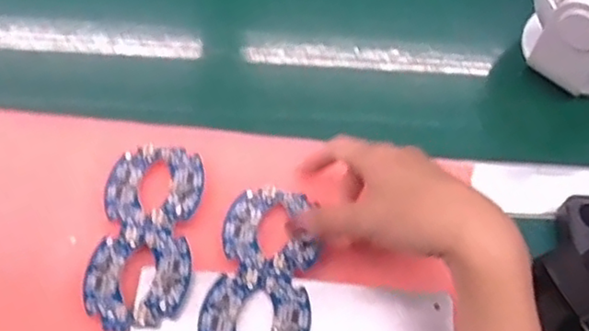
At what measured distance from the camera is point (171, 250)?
0.421 m

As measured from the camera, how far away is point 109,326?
1.306 ft

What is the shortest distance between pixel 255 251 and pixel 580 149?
3.312 ft

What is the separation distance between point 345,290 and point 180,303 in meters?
0.105

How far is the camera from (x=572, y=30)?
0.460 meters

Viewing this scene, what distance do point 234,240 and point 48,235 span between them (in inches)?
4.84

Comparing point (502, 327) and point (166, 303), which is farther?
point (166, 303)

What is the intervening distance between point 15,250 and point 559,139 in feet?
3.612

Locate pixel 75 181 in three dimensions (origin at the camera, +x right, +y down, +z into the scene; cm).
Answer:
(-15.1, 1.1, 45.3)

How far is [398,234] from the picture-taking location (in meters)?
0.355

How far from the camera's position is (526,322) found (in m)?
0.322

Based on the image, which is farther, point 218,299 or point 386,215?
point 218,299

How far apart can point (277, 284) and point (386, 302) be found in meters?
0.072

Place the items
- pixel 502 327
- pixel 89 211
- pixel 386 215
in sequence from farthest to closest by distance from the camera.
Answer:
pixel 89 211, pixel 386 215, pixel 502 327

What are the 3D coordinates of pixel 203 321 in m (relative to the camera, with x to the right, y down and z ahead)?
(-0.055, 0.095, 0.395)

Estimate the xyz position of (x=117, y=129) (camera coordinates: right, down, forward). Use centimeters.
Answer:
(-12.8, -2.6, 47.3)

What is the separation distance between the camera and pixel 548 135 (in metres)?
1.270

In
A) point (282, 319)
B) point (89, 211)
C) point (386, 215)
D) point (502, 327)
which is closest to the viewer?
point (502, 327)

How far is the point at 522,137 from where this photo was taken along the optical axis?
1.288 meters

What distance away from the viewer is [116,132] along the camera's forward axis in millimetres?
472

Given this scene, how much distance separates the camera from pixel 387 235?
0.358 metres

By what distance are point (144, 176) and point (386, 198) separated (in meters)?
0.180

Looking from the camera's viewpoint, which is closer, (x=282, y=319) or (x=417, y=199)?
(x=417, y=199)
